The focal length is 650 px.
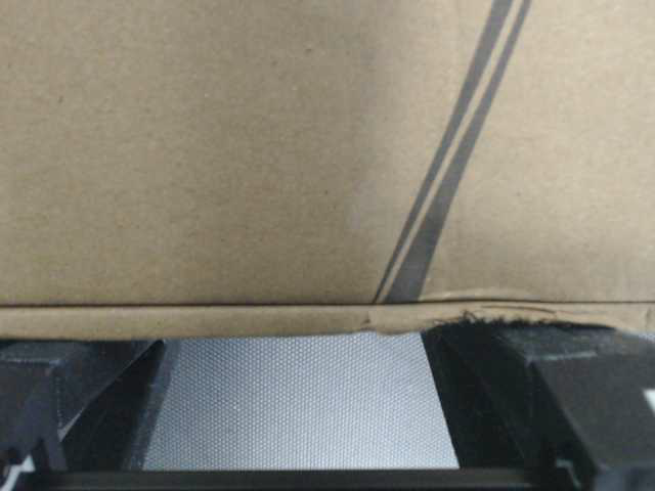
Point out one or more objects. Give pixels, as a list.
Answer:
- box [256, 154]

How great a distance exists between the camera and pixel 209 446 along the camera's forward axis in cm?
17.6

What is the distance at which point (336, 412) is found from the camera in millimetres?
165

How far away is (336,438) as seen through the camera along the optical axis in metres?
0.174
